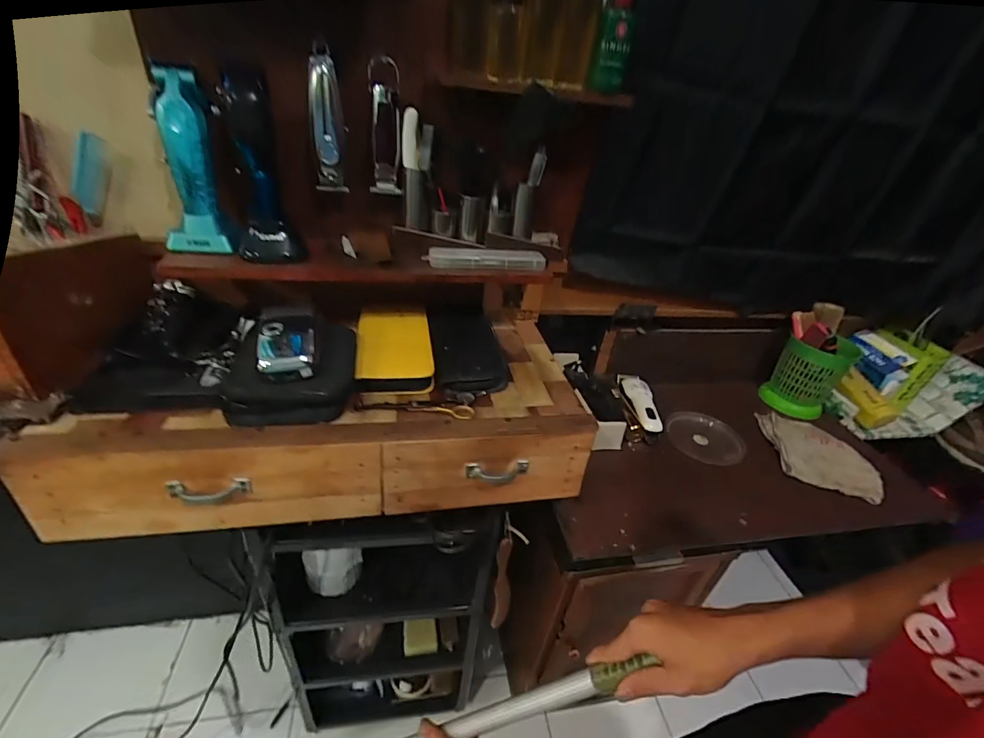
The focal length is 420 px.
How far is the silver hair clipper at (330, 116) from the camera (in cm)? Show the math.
Edges: (317, 39), (335, 192)
Physical size: about 18.9 cm
Apparent size = sqrt((335 - 317)^2 + (192 - 39)^2) = 154 px
Depth = focal length * physical size / apparent size = 420 * 18.9 / 154 = 51.5 cm
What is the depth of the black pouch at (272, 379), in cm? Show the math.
Edges: (221, 384), (355, 384)
Physical size: about 15.3 cm
Apparent size = 355 - 221 = 134 px
Depth = focal length * physical size / apparent size = 420 * 15.3 / 134 = 48.0 cm
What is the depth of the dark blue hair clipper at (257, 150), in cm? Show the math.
Edges: (228, 62), (275, 263)
Physical size: about 24.6 cm
Apparent size = sqrt((275 - 228)^2 + (263 - 62)^2) = 206 px
Depth = focal length * physical size / apparent size = 420 * 24.6 / 206 = 50.2 cm
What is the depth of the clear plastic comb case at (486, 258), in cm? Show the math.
Edges: (426, 257), (546, 260)
Physical size: about 16.3 cm
Apparent size = sqrt((546 - 426)^2 + (260 - 257)^2) = 120 px
Depth = focal length * physical size / apparent size = 420 * 16.3 / 120 = 57.0 cm
